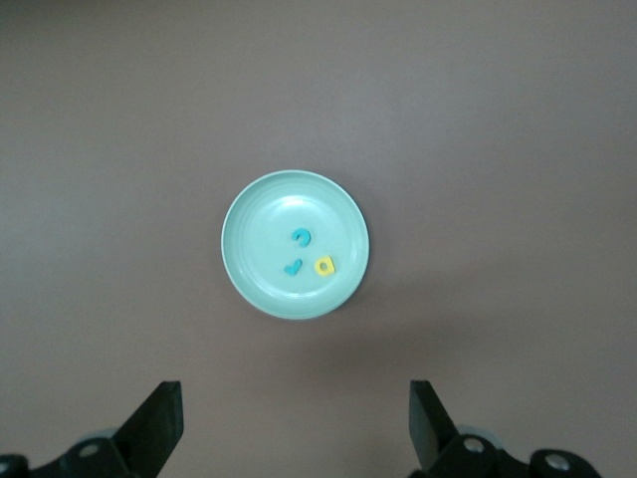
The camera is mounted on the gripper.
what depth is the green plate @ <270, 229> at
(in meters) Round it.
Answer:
0.53 m.
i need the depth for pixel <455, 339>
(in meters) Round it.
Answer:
0.52 m.
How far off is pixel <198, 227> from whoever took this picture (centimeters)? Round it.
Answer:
55 cm.
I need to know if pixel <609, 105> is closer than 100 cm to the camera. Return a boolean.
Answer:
True
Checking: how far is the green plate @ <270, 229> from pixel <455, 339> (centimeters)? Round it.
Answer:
29 cm.
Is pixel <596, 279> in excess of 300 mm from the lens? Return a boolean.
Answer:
True
